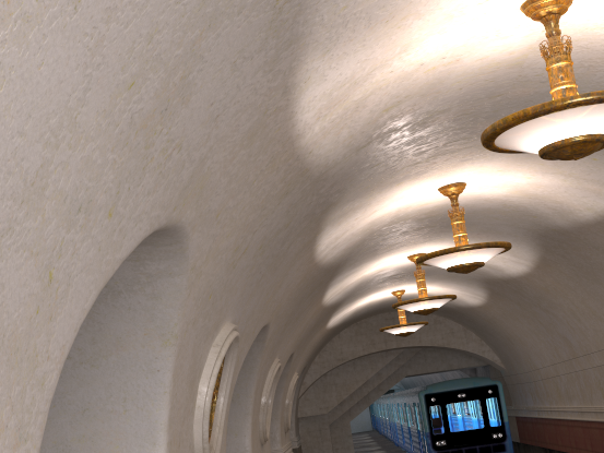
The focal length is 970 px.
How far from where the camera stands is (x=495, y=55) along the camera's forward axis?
6560mm

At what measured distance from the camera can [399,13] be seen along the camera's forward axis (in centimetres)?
515

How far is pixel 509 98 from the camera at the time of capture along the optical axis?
7.65m

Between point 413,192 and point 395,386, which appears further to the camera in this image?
point 395,386

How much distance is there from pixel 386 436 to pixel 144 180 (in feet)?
151

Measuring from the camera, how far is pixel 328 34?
4757mm

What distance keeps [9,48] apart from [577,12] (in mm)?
4472

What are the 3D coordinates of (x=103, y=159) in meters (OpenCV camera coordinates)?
(-0.69, -0.23, 3.33)

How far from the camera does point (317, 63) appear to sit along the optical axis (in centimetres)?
503

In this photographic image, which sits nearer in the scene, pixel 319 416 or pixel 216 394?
pixel 216 394

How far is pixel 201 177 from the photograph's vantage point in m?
4.71

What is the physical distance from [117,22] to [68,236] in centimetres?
80

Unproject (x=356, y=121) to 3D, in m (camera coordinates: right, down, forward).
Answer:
(0.37, -0.71, 6.64)

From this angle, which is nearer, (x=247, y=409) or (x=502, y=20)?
(x=502, y=20)

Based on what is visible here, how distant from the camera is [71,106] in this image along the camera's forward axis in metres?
2.87

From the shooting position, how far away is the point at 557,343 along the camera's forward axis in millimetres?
17963

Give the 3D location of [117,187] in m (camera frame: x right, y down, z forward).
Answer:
(-0.69, -0.15, 3.61)

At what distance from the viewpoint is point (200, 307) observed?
20.5 feet

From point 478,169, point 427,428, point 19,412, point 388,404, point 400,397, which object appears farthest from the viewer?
point 388,404

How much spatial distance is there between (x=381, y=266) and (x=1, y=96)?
13.3 m

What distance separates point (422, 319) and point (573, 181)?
581 inches

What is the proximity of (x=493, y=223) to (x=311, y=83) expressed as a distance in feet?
26.1

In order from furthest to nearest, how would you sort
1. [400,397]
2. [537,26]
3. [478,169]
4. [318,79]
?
[400,397] > [478,169] > [537,26] > [318,79]
